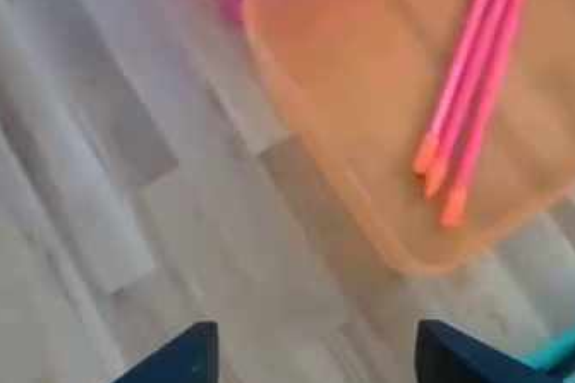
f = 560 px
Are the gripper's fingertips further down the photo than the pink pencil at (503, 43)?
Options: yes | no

yes

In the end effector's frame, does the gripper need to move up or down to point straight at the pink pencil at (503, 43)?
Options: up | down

up

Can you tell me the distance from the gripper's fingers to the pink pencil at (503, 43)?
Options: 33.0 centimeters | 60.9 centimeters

33.0 centimeters

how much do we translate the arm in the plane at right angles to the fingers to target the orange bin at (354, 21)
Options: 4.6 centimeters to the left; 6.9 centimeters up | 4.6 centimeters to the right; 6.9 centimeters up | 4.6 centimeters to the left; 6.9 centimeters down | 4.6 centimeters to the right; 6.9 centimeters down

4.6 centimeters to the right; 6.9 centimeters up

